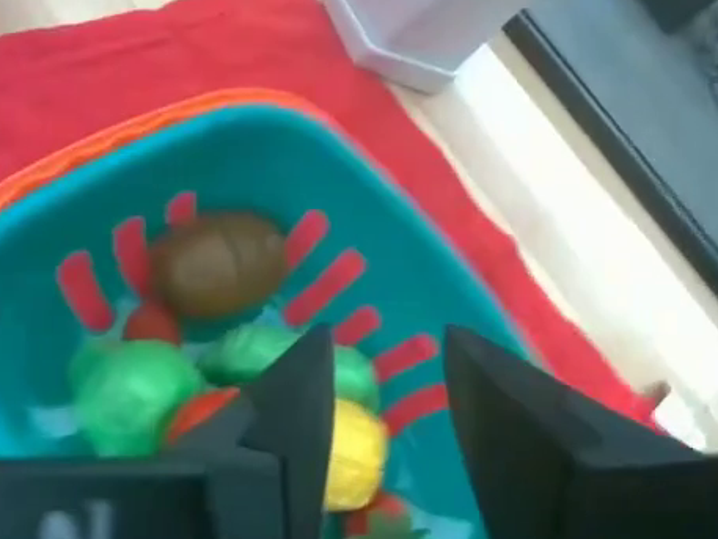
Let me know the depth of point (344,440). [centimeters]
About 22.7 cm from the camera.

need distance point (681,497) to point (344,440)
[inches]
It's about 7.6 in.

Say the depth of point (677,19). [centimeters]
It's 273.5 cm away.

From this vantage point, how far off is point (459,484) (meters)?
About 0.246 m.

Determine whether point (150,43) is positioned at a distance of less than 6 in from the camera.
no

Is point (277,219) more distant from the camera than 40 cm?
no

